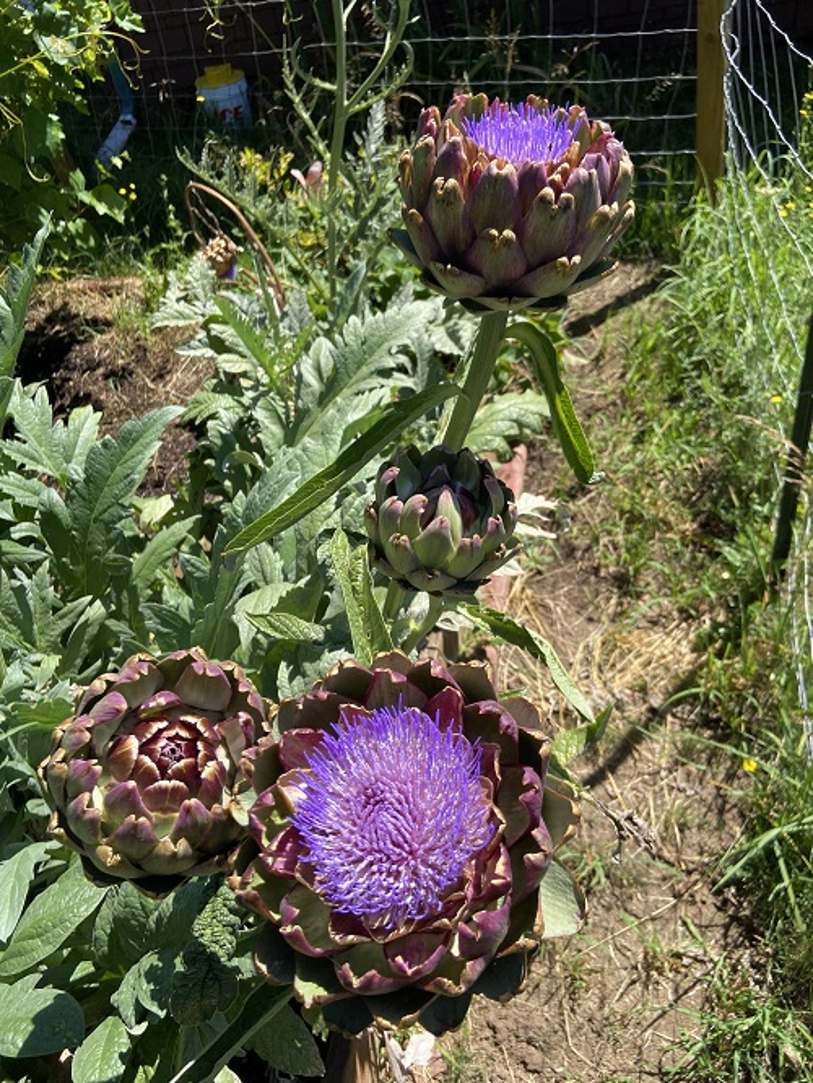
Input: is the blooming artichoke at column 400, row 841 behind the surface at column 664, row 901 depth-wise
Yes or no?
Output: No.
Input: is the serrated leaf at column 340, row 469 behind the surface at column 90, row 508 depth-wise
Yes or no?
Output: No.
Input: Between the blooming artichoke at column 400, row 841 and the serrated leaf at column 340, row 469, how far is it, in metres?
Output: 0.210 m.
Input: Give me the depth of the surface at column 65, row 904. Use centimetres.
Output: 90.6 cm.
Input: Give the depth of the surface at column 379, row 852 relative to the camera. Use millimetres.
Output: 749 mm.
